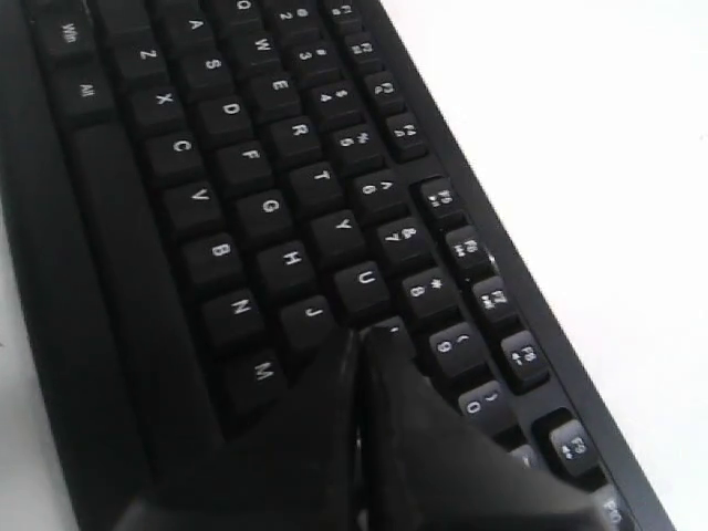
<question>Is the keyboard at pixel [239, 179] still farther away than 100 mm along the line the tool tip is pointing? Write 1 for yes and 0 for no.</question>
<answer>0</answer>
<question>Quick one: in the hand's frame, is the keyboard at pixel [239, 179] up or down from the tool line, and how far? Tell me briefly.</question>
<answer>I'd say 33 mm up.</answer>
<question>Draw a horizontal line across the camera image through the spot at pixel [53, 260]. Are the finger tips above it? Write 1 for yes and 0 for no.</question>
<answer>0.</answer>
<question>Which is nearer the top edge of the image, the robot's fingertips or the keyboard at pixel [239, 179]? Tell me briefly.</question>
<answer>The keyboard at pixel [239, 179] is closer to the top edge than the robot's fingertips.</answer>
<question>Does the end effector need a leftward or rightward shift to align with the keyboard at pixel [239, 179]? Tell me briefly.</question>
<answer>Should be left.</answer>
